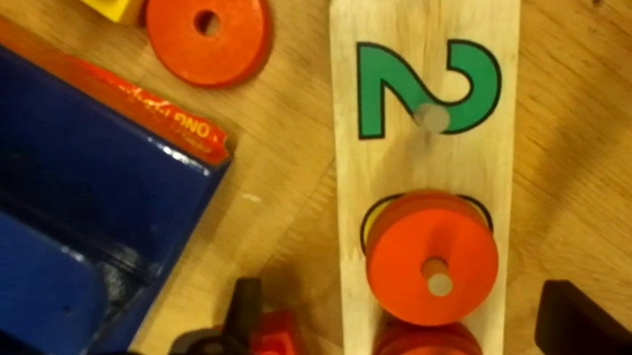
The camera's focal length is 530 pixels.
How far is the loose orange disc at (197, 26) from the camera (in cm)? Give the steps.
Actual span ≈ 3.7 cm
Edges: (145, 26), (271, 26)
Span in the image = 271 − 145 = 126 px
Distance from the camera = focal length × actual span ÷ span in the image = 530 × 3.7 ÷ 126 = 15.6 cm
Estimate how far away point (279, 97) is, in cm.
17.0
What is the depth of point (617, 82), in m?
0.16
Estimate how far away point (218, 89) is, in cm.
16.4
